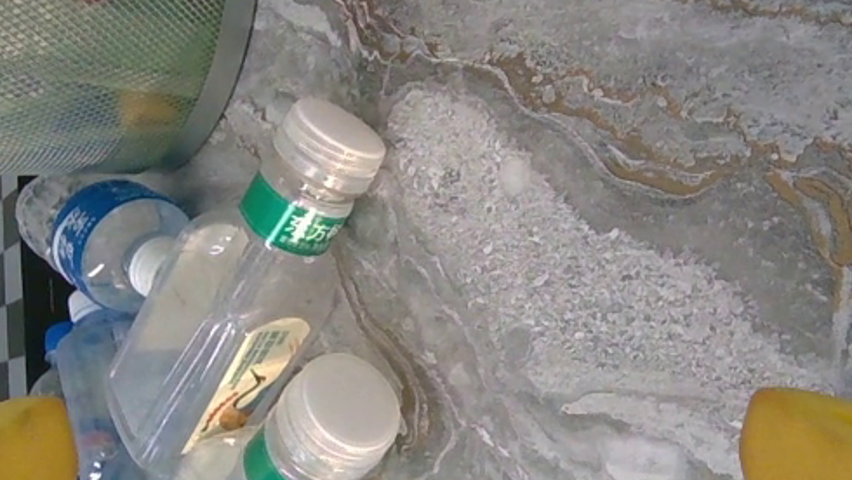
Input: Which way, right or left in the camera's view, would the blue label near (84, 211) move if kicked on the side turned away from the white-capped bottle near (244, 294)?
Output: right
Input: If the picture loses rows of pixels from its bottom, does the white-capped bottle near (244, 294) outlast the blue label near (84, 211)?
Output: no
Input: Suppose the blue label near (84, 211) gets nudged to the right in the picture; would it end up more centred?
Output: yes
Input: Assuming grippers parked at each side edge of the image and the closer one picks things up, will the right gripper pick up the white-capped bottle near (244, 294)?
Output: no
